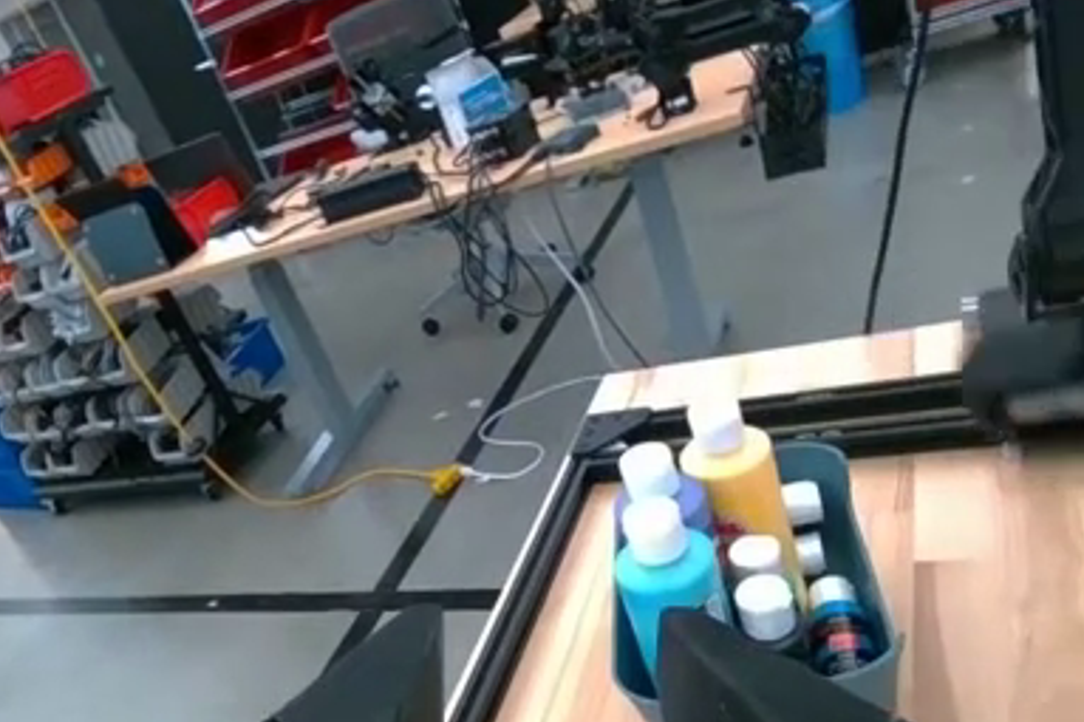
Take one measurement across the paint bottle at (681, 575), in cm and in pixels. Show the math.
Physical span ≈ 4.7 cm
Endpoints: (622, 593), (717, 565)
Span in the image = sqrt((717 - 622)^2 + (593 - 565)^2) = 99 px
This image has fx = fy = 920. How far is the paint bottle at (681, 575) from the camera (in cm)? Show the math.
Depth = focal length * physical span / span in the image = 920 * 4.7 / 99 = 43.7 cm
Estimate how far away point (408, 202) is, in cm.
213.9
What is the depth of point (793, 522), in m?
0.57
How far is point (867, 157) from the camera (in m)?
3.48
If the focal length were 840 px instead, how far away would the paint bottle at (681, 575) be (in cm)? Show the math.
Depth = focal length * physical span / span in the image = 840 * 4.7 / 99 = 39.9 cm
